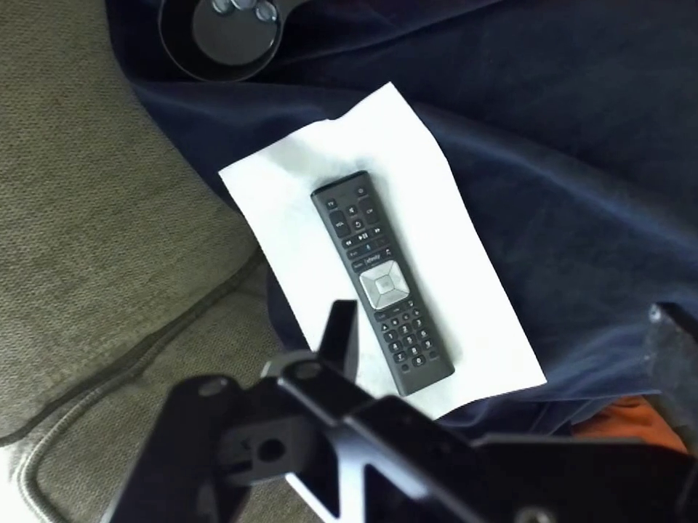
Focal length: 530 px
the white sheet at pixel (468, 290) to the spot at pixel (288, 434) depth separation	12.8 in
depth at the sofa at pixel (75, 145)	15.9 in
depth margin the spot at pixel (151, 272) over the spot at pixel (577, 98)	2.9 in
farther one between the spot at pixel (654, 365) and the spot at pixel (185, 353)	The spot at pixel (185, 353)
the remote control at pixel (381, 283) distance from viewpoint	17.4 in
